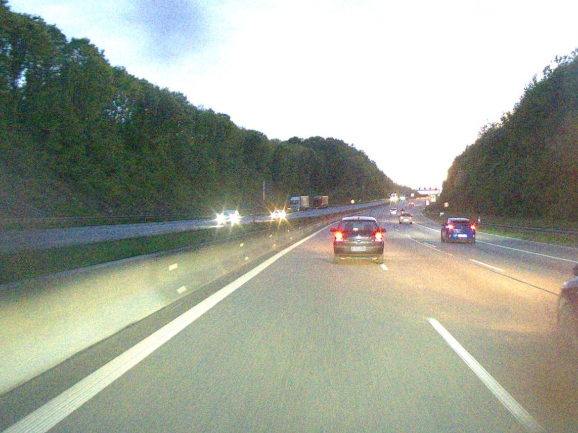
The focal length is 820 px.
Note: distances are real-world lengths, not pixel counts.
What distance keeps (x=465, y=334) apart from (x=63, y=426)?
6.04 metres

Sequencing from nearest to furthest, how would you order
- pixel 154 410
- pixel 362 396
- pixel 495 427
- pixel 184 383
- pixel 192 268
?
1. pixel 495 427
2. pixel 154 410
3. pixel 362 396
4. pixel 184 383
5. pixel 192 268

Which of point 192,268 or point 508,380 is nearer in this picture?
point 508,380

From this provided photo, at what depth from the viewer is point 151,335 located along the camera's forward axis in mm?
10235

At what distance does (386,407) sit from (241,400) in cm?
119

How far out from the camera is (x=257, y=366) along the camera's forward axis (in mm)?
8264

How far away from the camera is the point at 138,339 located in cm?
989

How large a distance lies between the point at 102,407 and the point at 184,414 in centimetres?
67

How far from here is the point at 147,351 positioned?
357 inches

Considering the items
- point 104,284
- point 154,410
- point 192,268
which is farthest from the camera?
point 192,268

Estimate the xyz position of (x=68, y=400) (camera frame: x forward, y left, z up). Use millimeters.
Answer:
(6681, 1763, -1405)

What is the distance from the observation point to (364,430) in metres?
5.83

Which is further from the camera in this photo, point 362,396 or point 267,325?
point 267,325

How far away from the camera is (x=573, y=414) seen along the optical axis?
20.4 ft

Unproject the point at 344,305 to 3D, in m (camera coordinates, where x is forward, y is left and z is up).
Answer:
(13.76, -0.94, -1.44)

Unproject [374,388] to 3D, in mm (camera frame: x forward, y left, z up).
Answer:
(7157, -751, -1443)

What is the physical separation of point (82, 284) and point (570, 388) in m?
5.53

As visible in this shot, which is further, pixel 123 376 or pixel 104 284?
pixel 104 284

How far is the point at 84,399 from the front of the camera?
671 cm

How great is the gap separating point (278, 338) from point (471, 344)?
2.34m

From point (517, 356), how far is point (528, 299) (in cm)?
657

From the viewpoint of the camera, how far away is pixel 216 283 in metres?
17.8

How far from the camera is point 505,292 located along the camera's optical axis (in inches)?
649
